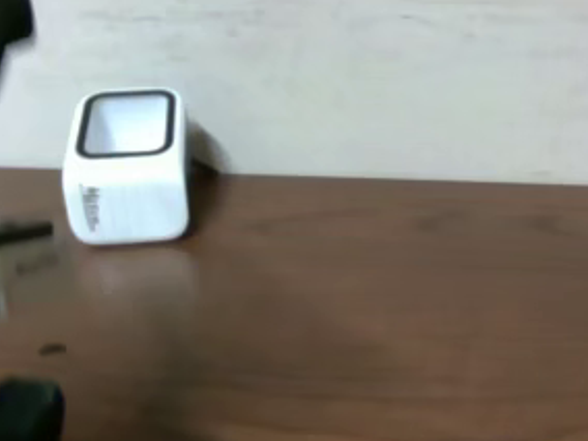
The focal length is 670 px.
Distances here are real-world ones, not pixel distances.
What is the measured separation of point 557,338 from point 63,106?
48.0 cm

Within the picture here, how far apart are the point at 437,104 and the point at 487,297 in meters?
0.207

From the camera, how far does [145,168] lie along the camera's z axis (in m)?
0.501

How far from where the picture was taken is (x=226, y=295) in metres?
0.452

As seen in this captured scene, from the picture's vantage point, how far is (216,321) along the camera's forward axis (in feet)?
1.394

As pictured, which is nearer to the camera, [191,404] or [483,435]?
[483,435]

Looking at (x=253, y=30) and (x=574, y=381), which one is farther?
(x=253, y=30)

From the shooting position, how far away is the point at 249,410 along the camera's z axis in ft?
1.147

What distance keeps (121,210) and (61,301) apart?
3.26 inches

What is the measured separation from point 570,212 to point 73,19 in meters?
0.448

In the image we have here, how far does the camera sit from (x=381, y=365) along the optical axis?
37.5cm

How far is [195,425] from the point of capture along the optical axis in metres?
0.343

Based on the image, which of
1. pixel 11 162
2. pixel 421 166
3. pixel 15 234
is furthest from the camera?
pixel 11 162

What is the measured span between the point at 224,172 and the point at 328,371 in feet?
1.012

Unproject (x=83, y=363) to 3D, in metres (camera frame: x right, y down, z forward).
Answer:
(-0.120, 0.083, 0.395)

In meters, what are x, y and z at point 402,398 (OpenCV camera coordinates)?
(0.058, 0.095, 0.349)

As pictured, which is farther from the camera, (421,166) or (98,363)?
(421,166)

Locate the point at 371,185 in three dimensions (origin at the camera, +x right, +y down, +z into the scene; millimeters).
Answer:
(70, -31, 600)

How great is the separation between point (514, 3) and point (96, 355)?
40.1 cm

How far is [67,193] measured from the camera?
50.0 centimetres

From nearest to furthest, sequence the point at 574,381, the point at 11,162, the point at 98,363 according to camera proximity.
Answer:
the point at 574,381
the point at 98,363
the point at 11,162

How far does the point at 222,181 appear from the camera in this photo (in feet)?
2.039

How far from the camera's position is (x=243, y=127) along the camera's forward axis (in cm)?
61.7
